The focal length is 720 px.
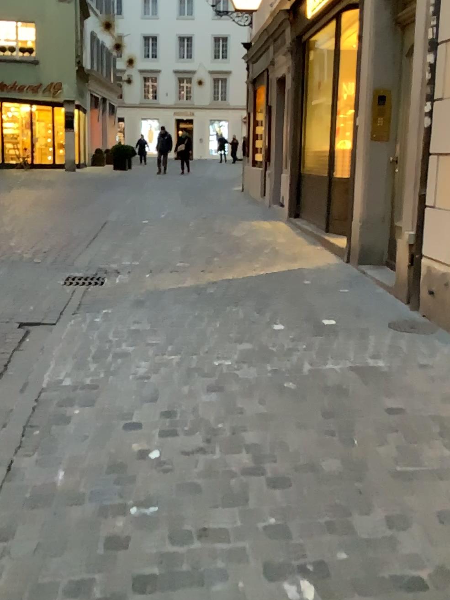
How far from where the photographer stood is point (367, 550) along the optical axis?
2.29m

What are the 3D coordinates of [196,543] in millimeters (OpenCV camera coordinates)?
(-90, 765, 2339)

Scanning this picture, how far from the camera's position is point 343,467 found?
2.85 metres

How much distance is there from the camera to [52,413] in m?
3.39

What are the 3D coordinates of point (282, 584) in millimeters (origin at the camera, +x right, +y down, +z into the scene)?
(164, 812, 2128)

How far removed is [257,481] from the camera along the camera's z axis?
2750 millimetres

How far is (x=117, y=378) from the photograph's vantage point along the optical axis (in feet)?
12.7

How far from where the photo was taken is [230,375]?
3.96 meters

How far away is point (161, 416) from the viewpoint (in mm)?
3375

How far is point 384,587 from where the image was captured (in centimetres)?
211

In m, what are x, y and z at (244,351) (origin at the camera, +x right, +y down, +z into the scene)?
(0.12, 0.31, 4.39)

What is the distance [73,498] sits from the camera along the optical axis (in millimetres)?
2612

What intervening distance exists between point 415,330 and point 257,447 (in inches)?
85.6
